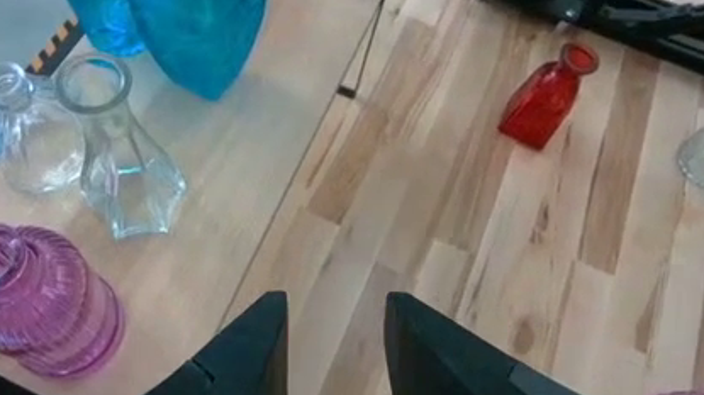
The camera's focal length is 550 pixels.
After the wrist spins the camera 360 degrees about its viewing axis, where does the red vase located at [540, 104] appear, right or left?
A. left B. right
B. right
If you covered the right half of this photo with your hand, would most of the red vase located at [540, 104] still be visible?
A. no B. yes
A. no
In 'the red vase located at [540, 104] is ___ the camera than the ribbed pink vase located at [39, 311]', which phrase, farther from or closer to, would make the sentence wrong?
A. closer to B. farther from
A. closer to
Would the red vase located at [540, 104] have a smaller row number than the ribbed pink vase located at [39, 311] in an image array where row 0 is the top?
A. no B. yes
B. yes
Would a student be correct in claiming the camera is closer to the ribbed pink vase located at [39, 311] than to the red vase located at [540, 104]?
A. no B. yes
B. yes
